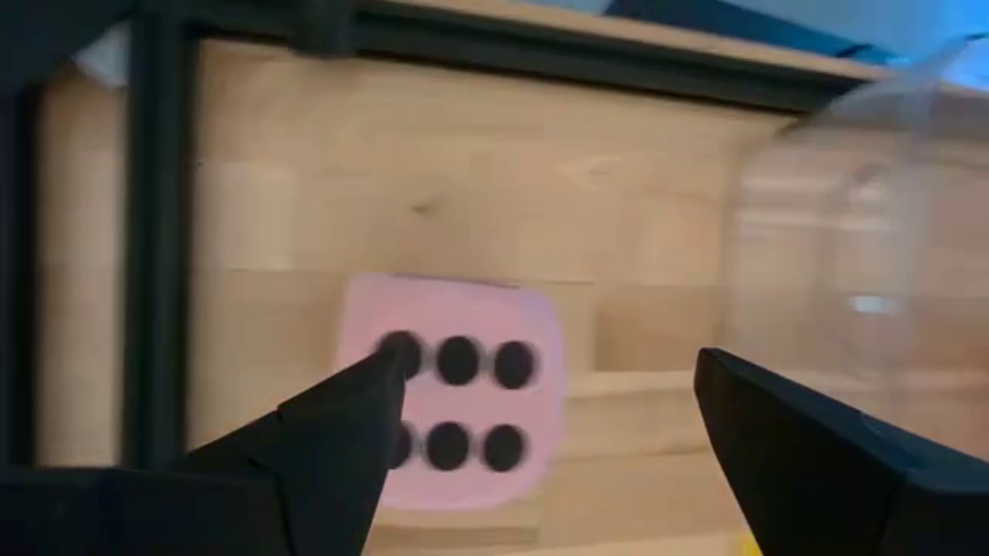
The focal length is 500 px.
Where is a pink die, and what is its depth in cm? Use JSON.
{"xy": [450, 408], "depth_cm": 24.6}
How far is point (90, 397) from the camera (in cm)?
20.4
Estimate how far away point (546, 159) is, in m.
0.250
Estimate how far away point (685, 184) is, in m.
0.270
